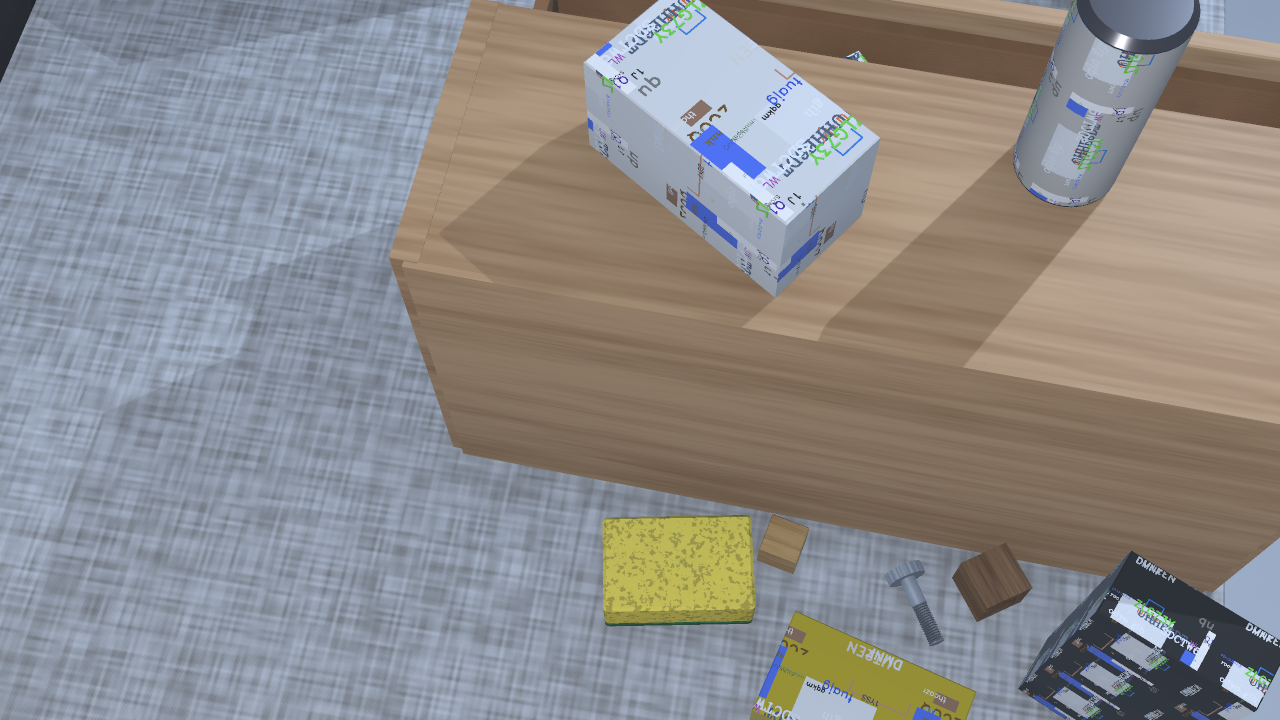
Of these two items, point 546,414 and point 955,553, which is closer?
point 546,414

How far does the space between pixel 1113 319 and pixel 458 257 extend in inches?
12.79

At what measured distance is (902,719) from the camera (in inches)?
32.74

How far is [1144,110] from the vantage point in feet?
2.178

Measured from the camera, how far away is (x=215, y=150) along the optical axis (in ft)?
3.485

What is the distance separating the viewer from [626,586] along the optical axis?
88.1 cm

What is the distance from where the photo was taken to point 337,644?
2.970 feet

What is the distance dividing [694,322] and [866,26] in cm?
23.2

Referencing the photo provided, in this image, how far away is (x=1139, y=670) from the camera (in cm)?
75.5

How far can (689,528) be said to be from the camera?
0.897 meters

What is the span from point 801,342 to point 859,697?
243 mm

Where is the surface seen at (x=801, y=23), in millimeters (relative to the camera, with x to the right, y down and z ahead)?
(93, -194, 840)

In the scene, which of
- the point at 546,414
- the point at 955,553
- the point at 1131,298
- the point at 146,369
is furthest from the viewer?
the point at 146,369

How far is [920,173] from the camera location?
0.748 m

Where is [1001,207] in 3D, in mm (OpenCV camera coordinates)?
(184, -78, 739)

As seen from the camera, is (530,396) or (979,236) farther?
(530,396)

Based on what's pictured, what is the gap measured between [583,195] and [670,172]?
0.191 feet
